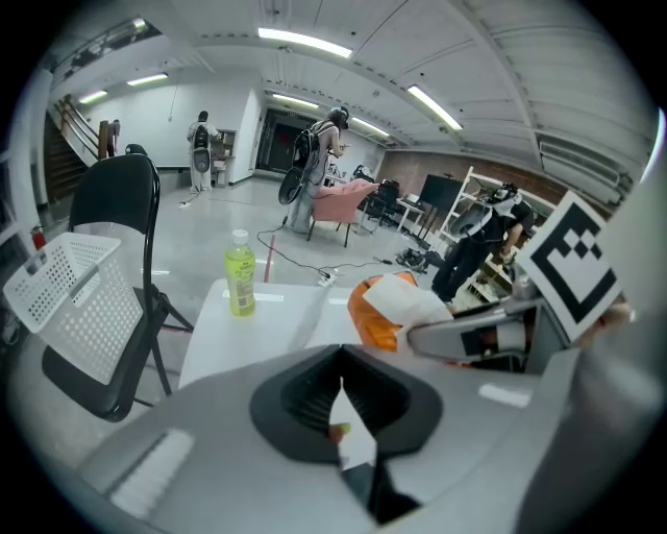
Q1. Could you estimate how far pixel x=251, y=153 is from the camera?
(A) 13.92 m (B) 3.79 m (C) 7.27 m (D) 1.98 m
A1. B

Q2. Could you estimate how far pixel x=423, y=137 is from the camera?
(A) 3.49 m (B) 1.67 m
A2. A

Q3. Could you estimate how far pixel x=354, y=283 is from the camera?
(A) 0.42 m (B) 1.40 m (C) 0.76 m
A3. B

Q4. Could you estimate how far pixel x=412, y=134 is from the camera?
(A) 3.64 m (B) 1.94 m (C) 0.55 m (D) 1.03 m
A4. A

